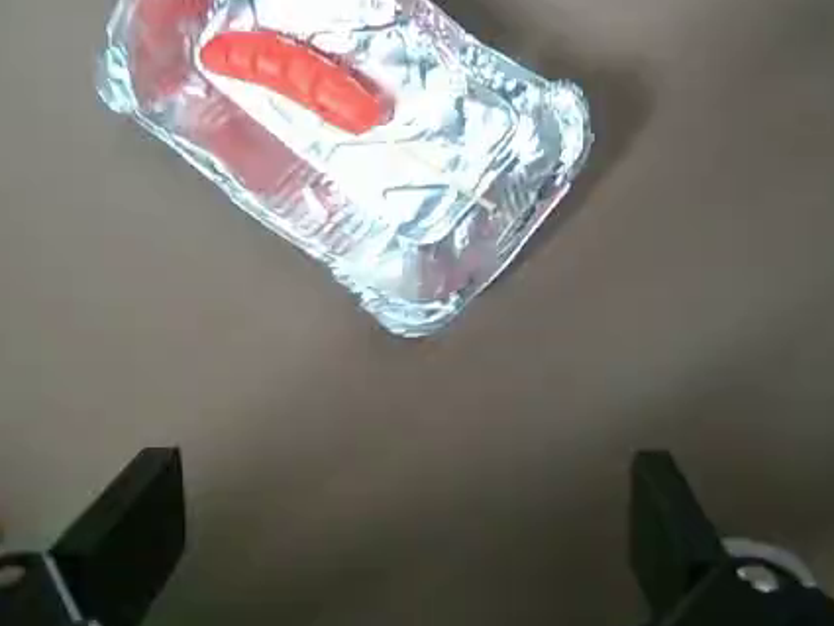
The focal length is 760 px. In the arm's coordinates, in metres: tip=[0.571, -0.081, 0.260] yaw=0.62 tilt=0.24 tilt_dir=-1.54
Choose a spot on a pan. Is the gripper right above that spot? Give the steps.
Pan: pixel (469, 154)
Going straight down, the gripper lands at: (509, 161)
Offset right in the image ≈ -0.020 m
Offset up in the image ≈ 0.001 m
Image right, in the arm's axes = (cos(yaw), sin(yaw)) = (cos(0.62), sin(0.62)) = (0.814, 0.581)
Image up, in the arm's axes = (-sin(yaw), cos(yaw)) = (-0.581, 0.814)
Move = offset right × image right + offset up × image up = -0.020 × (0.814, 0.581) + 0.001 × (-0.581, 0.814) = (-0.017, -0.011) m
Target = tip + move = (0.571, -0.081) + (-0.017, -0.011) = (0.554, -0.092) m
Distance to move = √((-0.017)² + (-0.011)²) = 0.02025 m
Lined up (within 0.02 m)? 0.02025 ≥ 0.02, so no
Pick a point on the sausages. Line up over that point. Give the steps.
Sausages: pixel (289, 81)
Going straight down, the gripper lands at: (509, 161)
Offset right in the image ≈ -0.116 m
Offset up in the image ≈ 0.037 m
Image right, in the arm's axes = (cos(yaw), sin(yaw)) = (cos(0.62), sin(0.62)) = (0.814, 0.581)
Image up, in the arm's axes = (-sin(yaw), cos(yaw)) = (-0.581, 0.814)
Move = offset right × image right + offset up × image up = -0.116 × (0.814, 0.581) + 0.037 × (-0.581, 0.814) = (-0.116, -0.037) m
Target = tip + move = (0.571, -0.081) + (-0.116, -0.037) = (0.455, -0.118) m
Distance to move = √((-0.116)² + (-0.037)²) = 0.122 m
Already lined up (within 0.02 m)? 0.122 ≥ 0.02, so no
